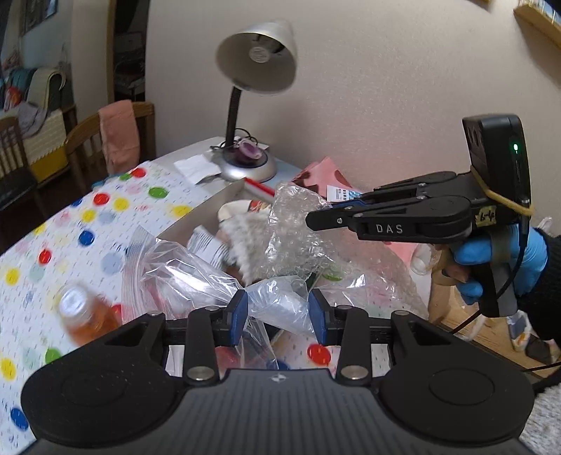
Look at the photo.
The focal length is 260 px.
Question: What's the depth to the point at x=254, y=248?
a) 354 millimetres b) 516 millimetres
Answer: a) 354 millimetres

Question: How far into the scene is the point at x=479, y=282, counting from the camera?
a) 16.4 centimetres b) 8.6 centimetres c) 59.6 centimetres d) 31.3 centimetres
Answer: a) 16.4 centimetres

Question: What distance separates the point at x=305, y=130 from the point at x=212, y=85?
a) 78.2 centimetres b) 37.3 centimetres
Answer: b) 37.3 centimetres

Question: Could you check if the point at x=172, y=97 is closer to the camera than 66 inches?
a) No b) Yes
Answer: b) Yes

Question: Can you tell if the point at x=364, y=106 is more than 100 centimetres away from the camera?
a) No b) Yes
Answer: a) No

